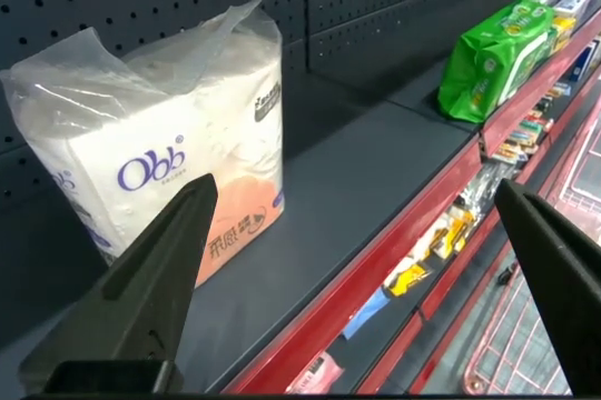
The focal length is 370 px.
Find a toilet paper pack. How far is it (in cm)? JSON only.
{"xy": [164, 145], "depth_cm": 21.3}
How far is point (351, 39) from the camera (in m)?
0.685
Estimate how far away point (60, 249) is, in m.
0.338
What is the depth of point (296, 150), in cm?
45.9
